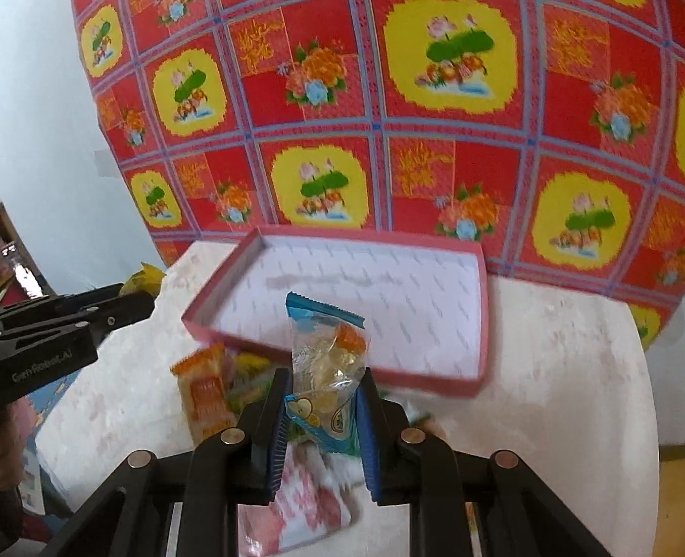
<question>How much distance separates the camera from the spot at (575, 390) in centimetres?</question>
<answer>~19.9 centimeters</answer>
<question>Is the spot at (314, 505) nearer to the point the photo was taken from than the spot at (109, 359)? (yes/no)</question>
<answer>Yes</answer>
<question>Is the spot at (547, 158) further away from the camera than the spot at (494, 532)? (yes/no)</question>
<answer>Yes</answer>
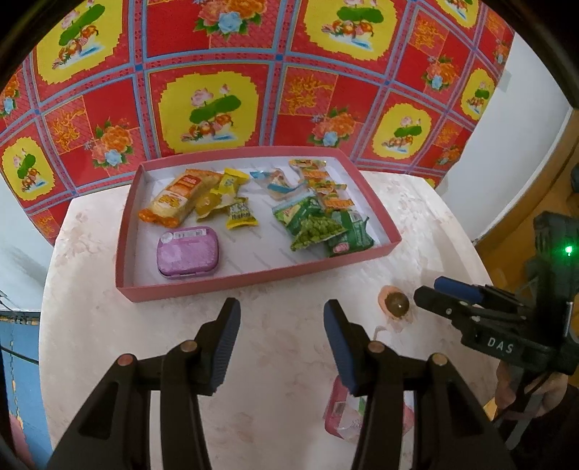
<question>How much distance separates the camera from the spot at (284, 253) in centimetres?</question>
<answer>~22.0 centimeters</answer>
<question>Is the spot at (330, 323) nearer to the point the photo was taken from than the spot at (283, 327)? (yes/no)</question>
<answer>Yes</answer>
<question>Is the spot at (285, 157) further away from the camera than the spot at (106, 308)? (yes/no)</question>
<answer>Yes</answer>
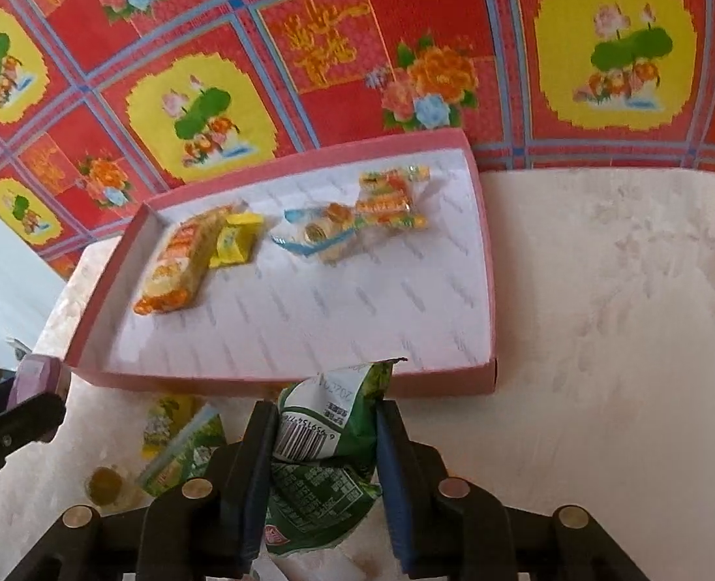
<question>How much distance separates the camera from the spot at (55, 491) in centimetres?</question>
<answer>~20.0 centimeters</answer>
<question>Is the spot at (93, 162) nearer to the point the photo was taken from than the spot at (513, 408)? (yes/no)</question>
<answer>No</answer>
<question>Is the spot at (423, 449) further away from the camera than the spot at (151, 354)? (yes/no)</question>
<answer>No</answer>
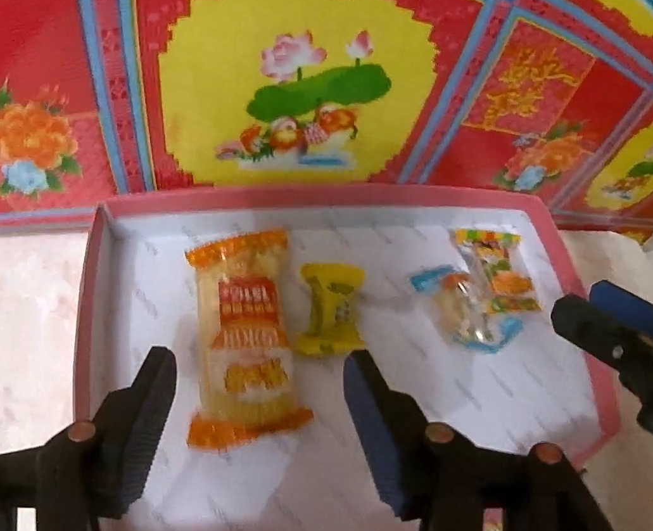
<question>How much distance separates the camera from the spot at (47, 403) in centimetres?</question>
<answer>~13.7 centimeters</answer>
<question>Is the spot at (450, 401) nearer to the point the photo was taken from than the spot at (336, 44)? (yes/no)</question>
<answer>No</answer>
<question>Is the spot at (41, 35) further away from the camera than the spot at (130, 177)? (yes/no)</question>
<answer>No</answer>
